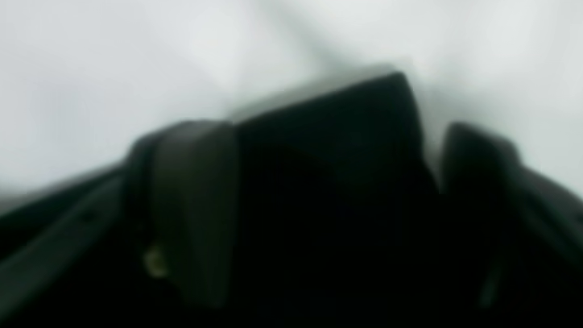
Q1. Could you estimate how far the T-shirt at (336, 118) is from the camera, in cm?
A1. approx. 11.6 cm

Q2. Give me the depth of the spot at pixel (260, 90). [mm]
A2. approx. 147 mm

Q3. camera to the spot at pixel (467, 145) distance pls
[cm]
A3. approx. 9.9 cm

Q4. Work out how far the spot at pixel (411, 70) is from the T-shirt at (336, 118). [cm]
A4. approx. 3.7 cm

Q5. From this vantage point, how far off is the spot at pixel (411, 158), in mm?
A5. approx. 113 mm

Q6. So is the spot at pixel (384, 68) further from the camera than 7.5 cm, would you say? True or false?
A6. true

